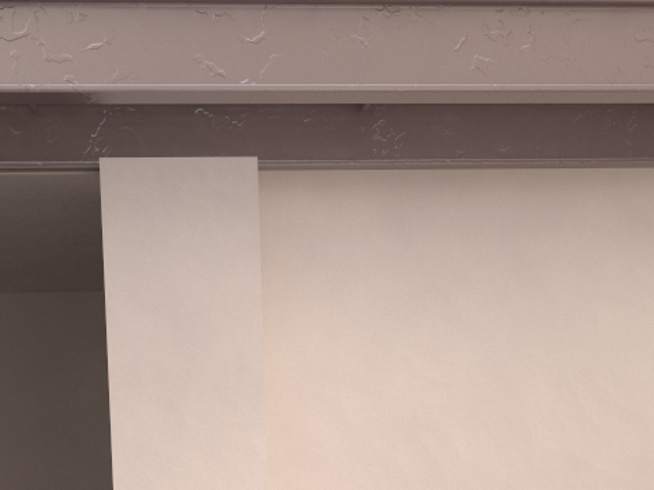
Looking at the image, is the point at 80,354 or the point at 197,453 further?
the point at 80,354

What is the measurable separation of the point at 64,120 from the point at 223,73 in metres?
0.79

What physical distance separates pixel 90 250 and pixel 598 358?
1972mm

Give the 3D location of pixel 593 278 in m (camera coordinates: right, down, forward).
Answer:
(0.74, 0.10, 3.61)

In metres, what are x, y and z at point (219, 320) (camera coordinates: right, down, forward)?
(-0.28, 0.19, 3.25)

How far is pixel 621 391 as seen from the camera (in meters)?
3.57

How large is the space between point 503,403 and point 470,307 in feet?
0.93

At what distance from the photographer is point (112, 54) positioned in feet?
9.13

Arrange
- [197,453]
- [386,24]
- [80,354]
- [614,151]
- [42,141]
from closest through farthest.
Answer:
[386,24] < [197,453] < [42,141] < [614,151] < [80,354]

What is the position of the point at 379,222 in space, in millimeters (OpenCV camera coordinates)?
(142, -52, 3544)

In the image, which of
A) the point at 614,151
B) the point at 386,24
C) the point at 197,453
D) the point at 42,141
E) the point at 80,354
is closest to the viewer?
the point at 386,24

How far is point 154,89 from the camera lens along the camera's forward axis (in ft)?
9.04

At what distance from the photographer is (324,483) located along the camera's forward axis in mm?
3407

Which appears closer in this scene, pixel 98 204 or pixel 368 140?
pixel 368 140

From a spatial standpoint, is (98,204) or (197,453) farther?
(98,204)

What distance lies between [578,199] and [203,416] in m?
1.22

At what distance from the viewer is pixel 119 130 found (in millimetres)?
3463

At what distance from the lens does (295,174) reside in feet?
11.6

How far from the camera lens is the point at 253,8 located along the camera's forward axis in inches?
112

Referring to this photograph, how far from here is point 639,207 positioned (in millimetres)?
3661

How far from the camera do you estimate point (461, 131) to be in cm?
360

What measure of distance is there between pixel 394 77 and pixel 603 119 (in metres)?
1.01

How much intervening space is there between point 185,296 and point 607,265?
47.3 inches
